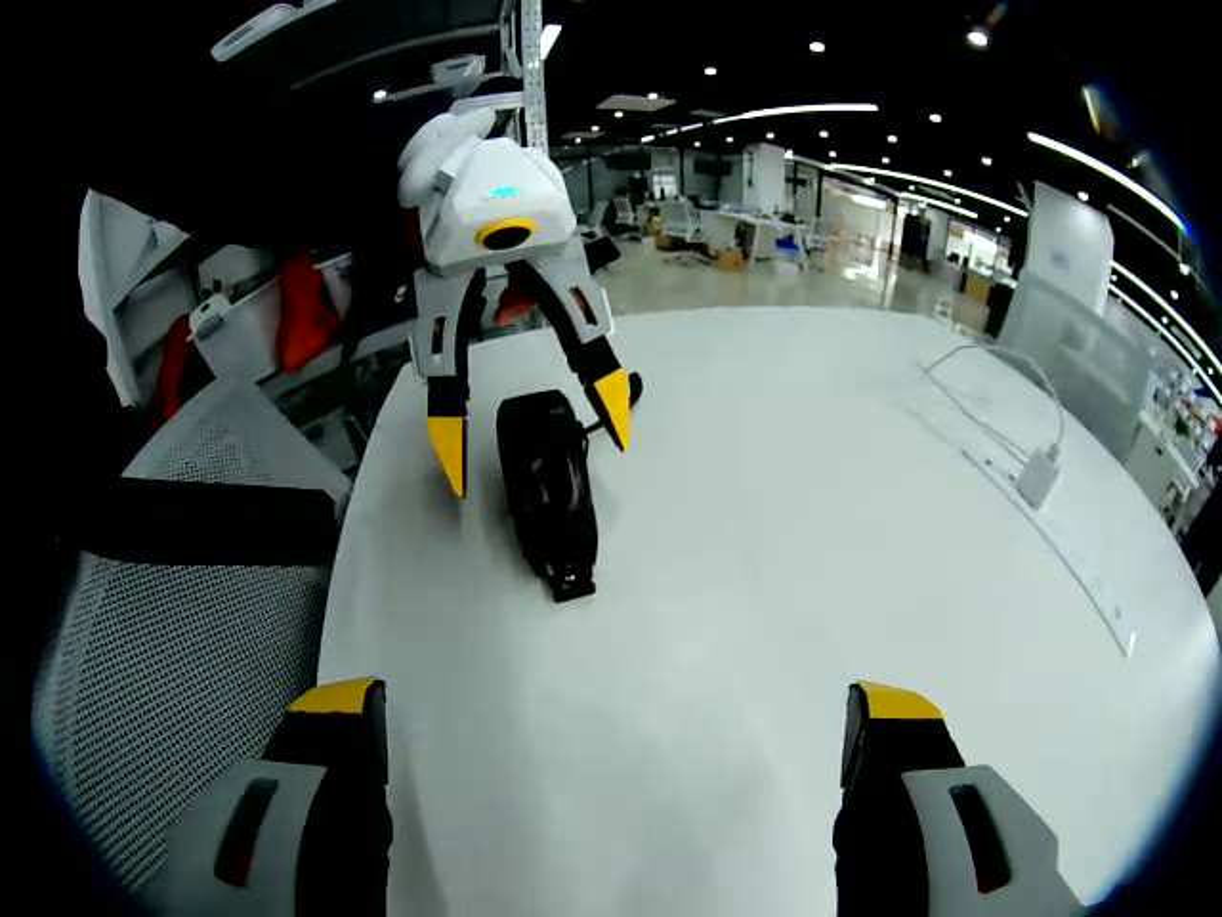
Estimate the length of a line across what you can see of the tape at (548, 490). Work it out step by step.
Real size ≈ 11.8 cm
Opposite edges: (537, 391), (560, 600)
Size in pixels = √((560 - 537)² + (600 - 391)²) = 210 px
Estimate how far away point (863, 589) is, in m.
0.203
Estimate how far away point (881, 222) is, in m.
3.879
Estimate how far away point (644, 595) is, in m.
0.216
